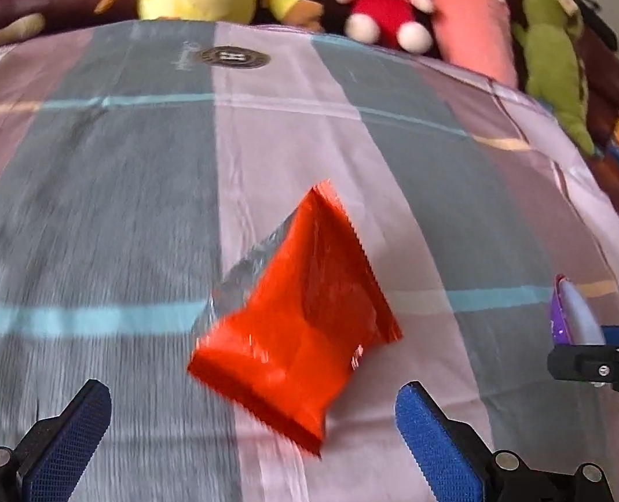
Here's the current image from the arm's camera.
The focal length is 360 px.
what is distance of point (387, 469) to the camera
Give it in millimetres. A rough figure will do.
135 mm
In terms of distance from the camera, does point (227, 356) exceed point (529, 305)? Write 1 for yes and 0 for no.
0
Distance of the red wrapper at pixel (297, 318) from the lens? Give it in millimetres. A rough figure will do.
118 mm
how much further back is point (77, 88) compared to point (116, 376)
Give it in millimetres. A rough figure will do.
131 mm
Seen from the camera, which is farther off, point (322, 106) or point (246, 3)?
point (246, 3)
